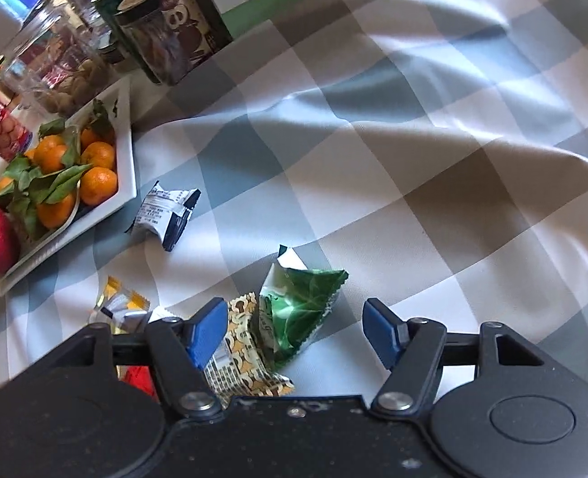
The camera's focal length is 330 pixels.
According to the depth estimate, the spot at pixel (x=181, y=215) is twenty-four centimetres from the camera.
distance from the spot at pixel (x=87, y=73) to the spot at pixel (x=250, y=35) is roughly thirty-one centimetres
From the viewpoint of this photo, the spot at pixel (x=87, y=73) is forty centimetres away.
